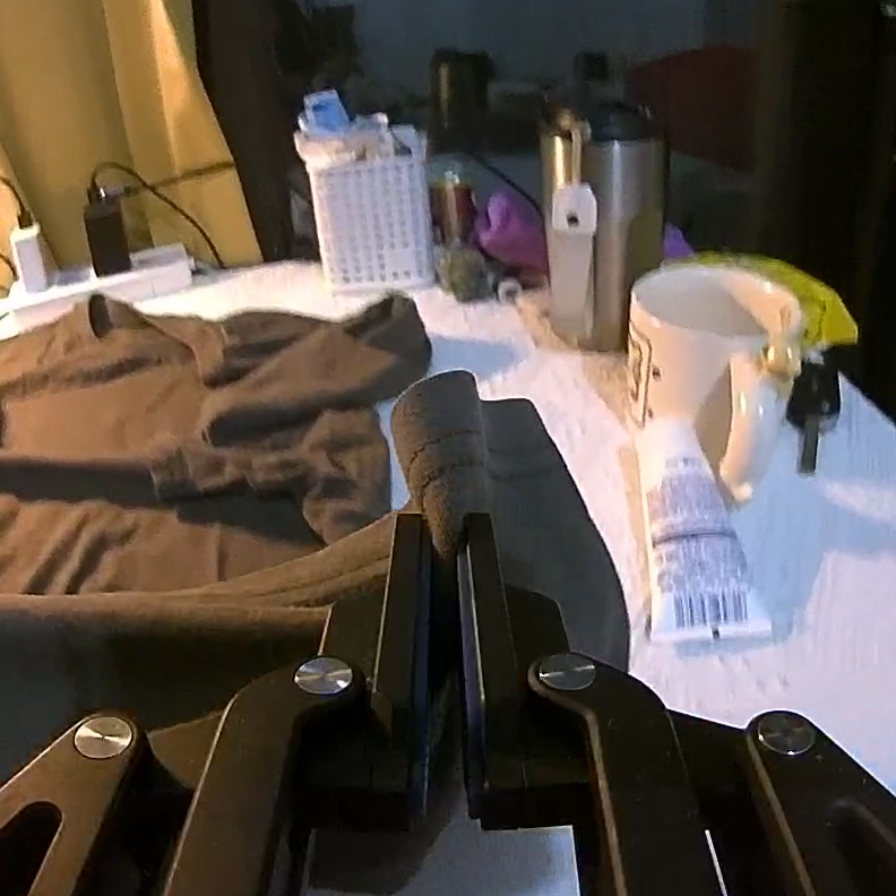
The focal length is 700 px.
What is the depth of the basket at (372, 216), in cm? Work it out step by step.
True size ≈ 9.2 cm
Opposite edges: (315, 214), (427, 205)
Size in the image = √((427 - 315)² + (214 - 205)²) = 112 px
Distance = focal length × true size / size in the image = 700 × 9.2 / 112 = 57.5 cm
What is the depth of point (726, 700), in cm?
22.2
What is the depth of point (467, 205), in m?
0.662
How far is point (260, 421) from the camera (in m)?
0.388
